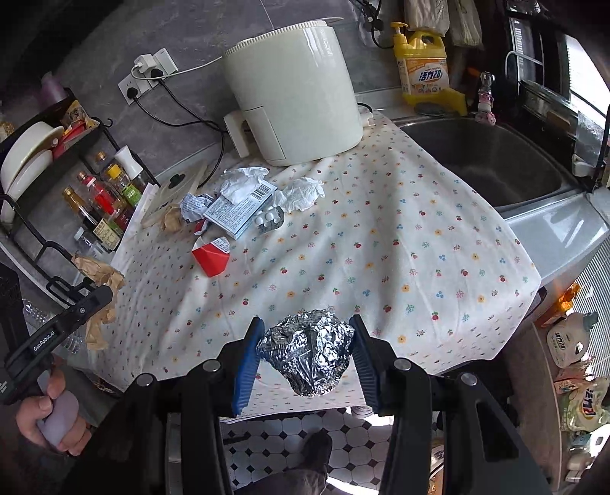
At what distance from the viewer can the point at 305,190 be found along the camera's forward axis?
31.2 centimetres

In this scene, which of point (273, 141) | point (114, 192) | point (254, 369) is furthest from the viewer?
point (114, 192)

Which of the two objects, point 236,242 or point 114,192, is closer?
point 236,242

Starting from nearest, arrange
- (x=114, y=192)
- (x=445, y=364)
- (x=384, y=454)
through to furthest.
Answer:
1. (x=445, y=364)
2. (x=114, y=192)
3. (x=384, y=454)

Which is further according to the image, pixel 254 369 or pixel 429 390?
pixel 254 369

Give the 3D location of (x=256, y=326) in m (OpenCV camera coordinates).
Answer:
(-0.025, 0.033, 0.114)

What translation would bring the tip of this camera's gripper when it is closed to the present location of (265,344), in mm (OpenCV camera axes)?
(-20, 3, -23)

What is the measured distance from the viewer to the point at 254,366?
10.0 centimetres

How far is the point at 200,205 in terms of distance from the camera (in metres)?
0.341

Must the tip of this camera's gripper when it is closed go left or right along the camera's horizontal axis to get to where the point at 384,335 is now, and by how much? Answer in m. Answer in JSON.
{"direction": "right", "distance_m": 0.069}

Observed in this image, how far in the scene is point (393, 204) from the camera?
0.264 meters

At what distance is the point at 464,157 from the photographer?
1.520 feet

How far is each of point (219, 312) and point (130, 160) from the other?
1.904 feet

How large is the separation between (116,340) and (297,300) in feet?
1.114

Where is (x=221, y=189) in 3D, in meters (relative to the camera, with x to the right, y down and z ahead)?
(-0.131, -0.113, 0.341)

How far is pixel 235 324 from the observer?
0.803 feet

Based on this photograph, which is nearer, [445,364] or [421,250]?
[421,250]

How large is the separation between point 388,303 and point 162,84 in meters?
0.694

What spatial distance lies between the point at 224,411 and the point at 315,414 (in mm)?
1095

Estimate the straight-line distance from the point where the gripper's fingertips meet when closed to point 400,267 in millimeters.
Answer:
130

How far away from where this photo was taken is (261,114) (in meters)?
0.329

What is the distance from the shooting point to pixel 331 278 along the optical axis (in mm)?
246

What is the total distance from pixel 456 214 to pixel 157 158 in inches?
29.84

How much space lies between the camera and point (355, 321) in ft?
0.381

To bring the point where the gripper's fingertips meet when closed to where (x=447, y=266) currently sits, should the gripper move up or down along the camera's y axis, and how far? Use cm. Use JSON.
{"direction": "up", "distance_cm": 3.1}

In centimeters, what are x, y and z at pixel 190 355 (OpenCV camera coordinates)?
(-13.1, 10.8, 23.1)

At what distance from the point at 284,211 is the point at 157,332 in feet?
0.840
